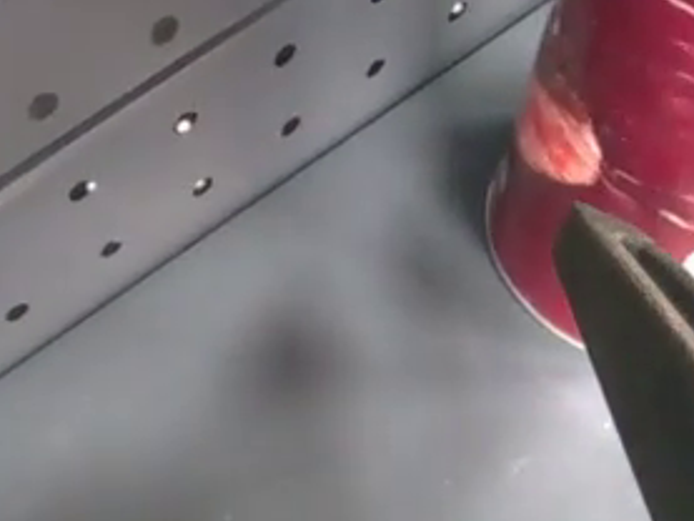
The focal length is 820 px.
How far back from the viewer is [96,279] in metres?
0.172

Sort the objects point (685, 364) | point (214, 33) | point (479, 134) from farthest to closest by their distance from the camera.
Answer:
point (479, 134)
point (214, 33)
point (685, 364)

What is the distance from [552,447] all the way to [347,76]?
8.9 centimetres

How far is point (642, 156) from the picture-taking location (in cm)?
13.0

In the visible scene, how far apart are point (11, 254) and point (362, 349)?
7.9 cm

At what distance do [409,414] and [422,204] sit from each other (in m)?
0.051

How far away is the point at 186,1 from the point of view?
0.134 m

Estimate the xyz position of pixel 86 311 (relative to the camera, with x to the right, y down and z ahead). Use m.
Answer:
(-0.059, 0.012, 0.179)

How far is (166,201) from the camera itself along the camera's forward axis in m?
0.170

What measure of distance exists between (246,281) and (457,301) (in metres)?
0.047

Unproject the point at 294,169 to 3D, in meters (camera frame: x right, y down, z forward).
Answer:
(-0.013, -0.022, 0.197)

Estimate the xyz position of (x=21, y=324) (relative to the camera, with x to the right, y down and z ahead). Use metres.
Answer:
(-0.069, 0.013, 0.164)

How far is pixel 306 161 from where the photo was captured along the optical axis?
0.199 m

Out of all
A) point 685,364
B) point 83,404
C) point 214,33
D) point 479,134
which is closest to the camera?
point 685,364

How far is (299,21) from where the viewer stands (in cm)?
15.8

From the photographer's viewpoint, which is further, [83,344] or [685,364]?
[83,344]

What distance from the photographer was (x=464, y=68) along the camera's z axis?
8.56 inches

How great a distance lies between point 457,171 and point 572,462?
0.071 meters

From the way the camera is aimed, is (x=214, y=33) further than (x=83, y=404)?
No

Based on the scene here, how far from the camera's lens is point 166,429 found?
174 millimetres

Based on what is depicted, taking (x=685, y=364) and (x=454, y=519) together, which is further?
(x=454, y=519)

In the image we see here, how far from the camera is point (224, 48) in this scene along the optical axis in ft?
0.487

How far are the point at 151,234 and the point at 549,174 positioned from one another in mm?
80
